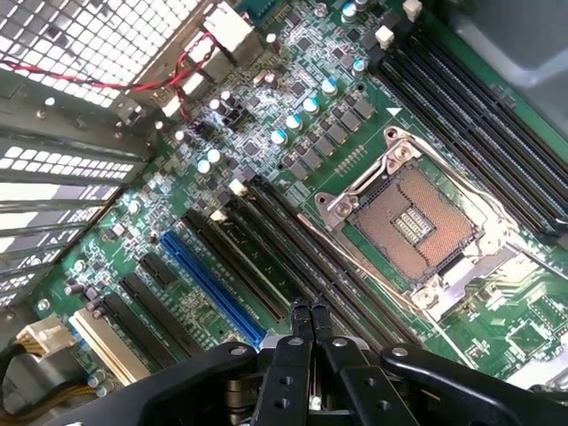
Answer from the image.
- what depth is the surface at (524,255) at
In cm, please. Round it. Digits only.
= 19
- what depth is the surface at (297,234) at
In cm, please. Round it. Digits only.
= 21
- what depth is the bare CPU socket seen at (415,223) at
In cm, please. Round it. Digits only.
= 20
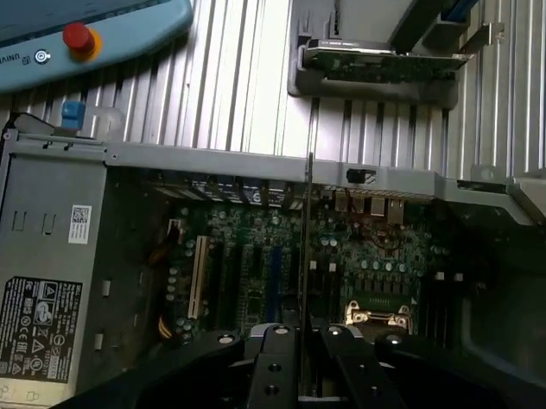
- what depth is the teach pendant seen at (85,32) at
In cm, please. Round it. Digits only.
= 36
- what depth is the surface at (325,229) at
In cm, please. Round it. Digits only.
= 37
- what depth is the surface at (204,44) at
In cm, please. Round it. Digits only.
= 41
